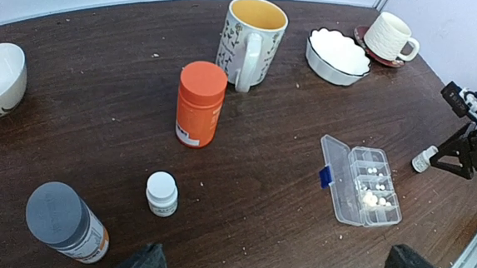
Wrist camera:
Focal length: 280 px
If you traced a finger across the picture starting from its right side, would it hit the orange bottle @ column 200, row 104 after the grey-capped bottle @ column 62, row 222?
no
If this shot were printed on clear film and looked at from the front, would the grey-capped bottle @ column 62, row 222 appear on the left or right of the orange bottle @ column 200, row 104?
left
